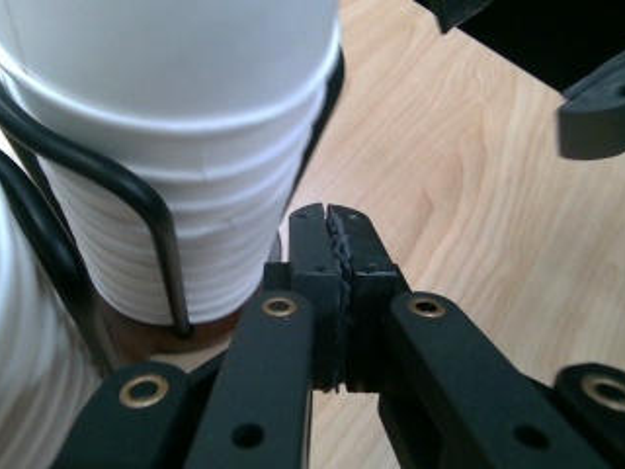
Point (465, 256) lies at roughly 273mm from the camera.
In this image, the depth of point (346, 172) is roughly 283mm.
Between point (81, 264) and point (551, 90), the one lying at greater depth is point (551, 90).
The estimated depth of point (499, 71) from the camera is 390mm.
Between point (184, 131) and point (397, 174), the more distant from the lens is point (397, 174).
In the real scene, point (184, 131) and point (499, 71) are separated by 378mm, point to point.
